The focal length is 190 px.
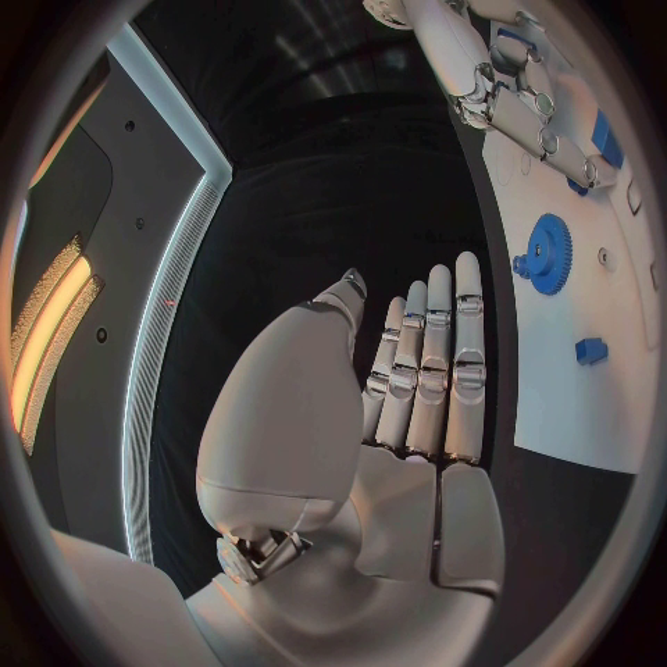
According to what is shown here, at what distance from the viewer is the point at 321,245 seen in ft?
2.41

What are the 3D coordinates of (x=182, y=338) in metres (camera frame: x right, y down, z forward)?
(-0.881, 0.022, 0.880)

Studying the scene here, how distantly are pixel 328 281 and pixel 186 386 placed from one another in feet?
2.68

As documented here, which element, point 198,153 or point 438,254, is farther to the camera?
point 198,153

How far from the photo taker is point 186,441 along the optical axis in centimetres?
67.9

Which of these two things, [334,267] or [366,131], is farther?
[366,131]

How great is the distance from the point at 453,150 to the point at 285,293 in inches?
38.87

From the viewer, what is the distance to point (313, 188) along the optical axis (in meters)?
0.87

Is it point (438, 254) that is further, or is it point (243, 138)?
point (243, 138)

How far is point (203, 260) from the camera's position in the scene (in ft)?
3.41

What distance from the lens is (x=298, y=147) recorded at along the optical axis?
3.475 feet

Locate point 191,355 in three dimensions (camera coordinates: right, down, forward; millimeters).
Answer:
(-756, 89, 816)

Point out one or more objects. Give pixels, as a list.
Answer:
- small blue block [589, 352]
- blue gear [545, 253]

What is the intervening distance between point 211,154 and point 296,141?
34.15 inches

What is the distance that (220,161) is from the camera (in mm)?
1284

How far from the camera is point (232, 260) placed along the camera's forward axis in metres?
0.92

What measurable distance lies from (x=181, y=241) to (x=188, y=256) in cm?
11.1

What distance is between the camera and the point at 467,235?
21.48 inches
